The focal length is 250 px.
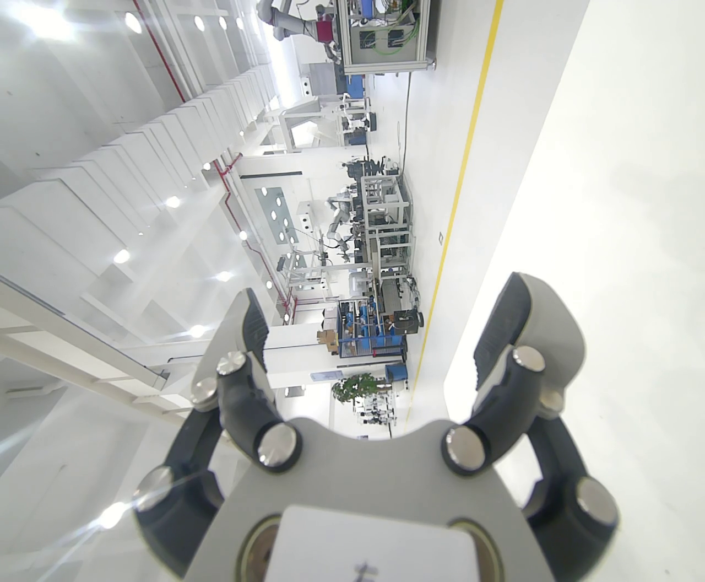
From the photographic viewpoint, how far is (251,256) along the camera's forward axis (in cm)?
646.3

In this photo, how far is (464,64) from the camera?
190.2 centimetres

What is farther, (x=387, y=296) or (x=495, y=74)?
(x=387, y=296)

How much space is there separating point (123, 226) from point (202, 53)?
3.596m

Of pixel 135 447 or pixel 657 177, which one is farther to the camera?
pixel 135 447

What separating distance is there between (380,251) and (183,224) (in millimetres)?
3527

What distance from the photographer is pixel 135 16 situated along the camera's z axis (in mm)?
3200

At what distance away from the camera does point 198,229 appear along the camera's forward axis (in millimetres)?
4420

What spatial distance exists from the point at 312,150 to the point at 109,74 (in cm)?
322.6

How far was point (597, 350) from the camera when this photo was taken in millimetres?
243

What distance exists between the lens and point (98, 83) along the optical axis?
9.606 ft

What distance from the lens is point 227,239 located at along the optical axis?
567.3 centimetres

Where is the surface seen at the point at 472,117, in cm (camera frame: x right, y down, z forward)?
(77.0, -120.8, 191.1)

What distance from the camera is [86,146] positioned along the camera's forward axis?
2879mm

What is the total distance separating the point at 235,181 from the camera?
5468 mm

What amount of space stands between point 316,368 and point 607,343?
622.7 cm

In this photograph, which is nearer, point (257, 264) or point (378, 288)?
point (378, 288)

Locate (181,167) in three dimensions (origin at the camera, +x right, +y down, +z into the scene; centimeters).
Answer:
(-266.3, -144.1, 339.8)

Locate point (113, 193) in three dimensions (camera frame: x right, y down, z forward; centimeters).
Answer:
(-280.3, -84.6, 264.1)

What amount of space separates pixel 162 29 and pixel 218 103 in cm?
105.5

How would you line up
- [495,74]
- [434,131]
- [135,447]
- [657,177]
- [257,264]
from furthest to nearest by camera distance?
[257,264], [135,447], [434,131], [495,74], [657,177]

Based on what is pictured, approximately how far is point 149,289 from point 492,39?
508.3 centimetres

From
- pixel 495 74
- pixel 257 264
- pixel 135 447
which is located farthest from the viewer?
pixel 257 264
